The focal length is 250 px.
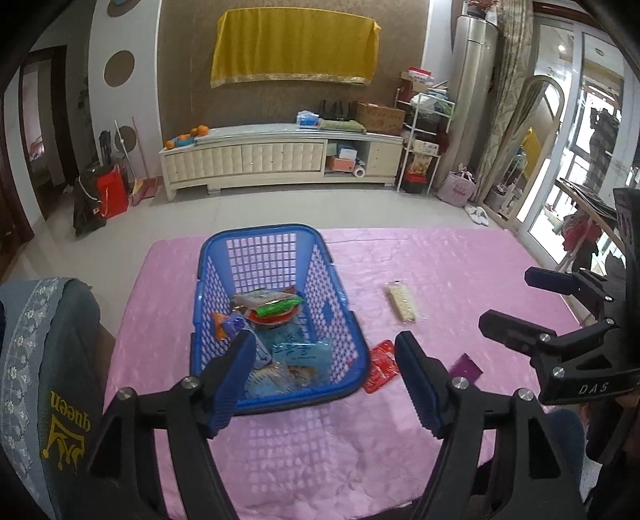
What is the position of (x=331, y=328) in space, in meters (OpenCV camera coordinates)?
(0.009, 0.077, 0.310)

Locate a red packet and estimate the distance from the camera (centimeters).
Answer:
[382,366], 33.8 centimeters

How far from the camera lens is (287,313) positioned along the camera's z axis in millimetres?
310

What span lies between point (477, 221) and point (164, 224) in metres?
2.183

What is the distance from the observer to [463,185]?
160.6 centimetres

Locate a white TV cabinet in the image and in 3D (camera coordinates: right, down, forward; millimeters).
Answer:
(276, 160), at (-305, -698, 1454)

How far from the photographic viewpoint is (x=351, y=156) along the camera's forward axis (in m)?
1.560

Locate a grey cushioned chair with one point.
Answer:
(44, 360)

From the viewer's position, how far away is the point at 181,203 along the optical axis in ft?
4.584

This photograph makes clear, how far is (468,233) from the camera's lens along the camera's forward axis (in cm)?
64.8

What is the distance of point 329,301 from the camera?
0.316 m

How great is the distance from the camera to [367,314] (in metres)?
0.413

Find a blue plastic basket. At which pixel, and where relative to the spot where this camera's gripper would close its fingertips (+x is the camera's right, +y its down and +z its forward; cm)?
[340,316], offset (2.0, 2.0, 14.8)

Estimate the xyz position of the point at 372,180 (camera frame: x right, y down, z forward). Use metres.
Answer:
(0.361, -0.657, 1.722)

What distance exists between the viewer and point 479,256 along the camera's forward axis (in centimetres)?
57.5

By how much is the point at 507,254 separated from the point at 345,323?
649 mm

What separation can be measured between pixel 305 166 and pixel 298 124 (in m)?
0.304

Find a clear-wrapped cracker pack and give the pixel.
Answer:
(404,302)

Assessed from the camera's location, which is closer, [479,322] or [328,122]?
[479,322]

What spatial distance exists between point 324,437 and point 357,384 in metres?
0.128

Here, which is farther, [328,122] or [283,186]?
[283,186]

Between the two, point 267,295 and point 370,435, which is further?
point 267,295

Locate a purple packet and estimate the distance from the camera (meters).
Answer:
(464,368), 0.333 meters
